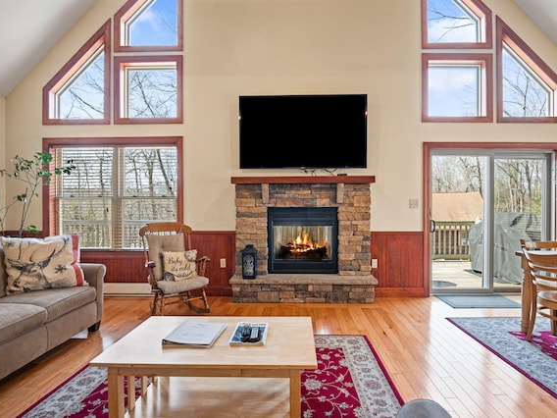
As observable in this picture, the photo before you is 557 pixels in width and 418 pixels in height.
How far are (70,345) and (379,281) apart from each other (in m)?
3.52

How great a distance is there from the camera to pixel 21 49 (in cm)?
421

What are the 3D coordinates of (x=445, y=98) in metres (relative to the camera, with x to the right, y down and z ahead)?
(2.33, -1.53, 4.35)

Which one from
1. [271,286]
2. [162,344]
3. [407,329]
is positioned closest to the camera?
[162,344]

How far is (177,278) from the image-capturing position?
370 centimetres

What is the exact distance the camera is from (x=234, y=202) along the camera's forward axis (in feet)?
14.2

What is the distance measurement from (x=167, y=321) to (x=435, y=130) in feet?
13.1

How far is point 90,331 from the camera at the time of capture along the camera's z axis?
10.5 ft

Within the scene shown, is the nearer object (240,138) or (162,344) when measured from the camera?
(162,344)

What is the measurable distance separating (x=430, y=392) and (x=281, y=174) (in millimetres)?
2971

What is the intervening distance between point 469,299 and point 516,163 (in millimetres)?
2038

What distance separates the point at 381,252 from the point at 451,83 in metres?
2.55

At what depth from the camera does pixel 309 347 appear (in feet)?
5.87

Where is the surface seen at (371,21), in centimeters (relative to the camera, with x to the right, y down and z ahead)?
(126, -254, 427)

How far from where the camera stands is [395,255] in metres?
4.30

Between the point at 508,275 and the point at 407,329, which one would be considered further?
the point at 508,275

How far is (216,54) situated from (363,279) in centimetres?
359

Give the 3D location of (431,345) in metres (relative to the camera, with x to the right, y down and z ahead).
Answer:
(1.37, 1.22, 2.79)

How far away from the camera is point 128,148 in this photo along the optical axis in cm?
457

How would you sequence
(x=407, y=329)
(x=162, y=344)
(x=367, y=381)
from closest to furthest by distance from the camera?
1. (x=162, y=344)
2. (x=367, y=381)
3. (x=407, y=329)

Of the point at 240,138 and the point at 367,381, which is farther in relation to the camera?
the point at 240,138

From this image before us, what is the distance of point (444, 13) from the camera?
4.34 metres

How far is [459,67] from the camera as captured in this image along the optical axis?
14.4 feet
